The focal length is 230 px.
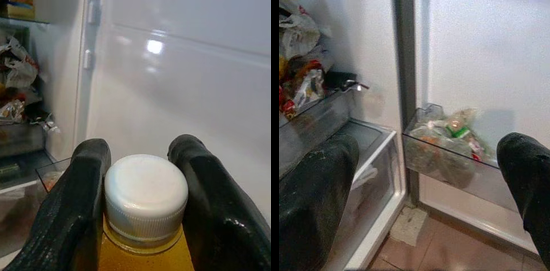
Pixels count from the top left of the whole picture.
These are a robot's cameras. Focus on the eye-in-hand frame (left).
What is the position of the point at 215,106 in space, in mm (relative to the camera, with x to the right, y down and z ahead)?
(87, -32, 254)

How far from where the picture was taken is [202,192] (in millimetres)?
63

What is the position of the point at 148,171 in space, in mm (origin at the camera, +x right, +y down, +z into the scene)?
(4, 12, 75)

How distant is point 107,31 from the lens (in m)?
0.392

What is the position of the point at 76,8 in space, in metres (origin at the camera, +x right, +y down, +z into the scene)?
(-0.120, -0.257, 0.454)

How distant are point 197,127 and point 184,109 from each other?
2.9cm

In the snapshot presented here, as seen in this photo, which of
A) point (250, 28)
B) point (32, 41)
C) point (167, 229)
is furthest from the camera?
point (32, 41)

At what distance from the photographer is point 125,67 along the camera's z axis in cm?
36.8

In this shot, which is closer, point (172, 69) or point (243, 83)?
point (243, 83)

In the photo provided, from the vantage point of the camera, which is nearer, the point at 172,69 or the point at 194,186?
the point at 194,186

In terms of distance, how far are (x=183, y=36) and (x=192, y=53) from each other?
0.025 metres

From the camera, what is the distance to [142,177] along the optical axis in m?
0.073

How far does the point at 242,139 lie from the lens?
9.34 inches

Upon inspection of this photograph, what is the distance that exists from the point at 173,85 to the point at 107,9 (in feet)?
0.641

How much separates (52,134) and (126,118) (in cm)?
35.2

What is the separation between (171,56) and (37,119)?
443 millimetres

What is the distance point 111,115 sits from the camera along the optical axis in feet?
1.386

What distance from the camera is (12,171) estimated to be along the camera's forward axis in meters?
0.616

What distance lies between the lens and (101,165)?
7.2 cm

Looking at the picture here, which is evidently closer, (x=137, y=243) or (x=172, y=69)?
(x=137, y=243)

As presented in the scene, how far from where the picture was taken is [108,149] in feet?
0.284

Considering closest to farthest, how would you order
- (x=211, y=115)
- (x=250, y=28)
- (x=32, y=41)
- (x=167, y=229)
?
(x=167, y=229) → (x=250, y=28) → (x=211, y=115) → (x=32, y=41)

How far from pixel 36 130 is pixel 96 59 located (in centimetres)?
34.8
